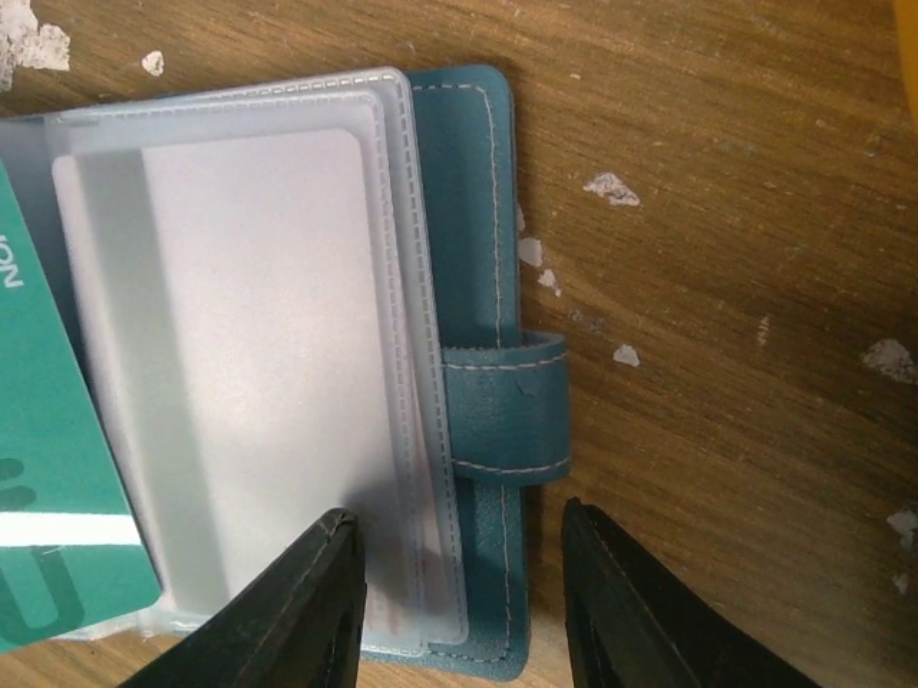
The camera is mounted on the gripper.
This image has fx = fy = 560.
Question: To back away from the pale whitish card at x=245, y=373, should the gripper move toward the right or left side of the image?
Answer: Right.

Question: If the image is cropped to the columns between its left edge and the teal green card at x=50, y=475's center, is the pale whitish card at x=245, y=373's center inside the crop?
Answer: No.

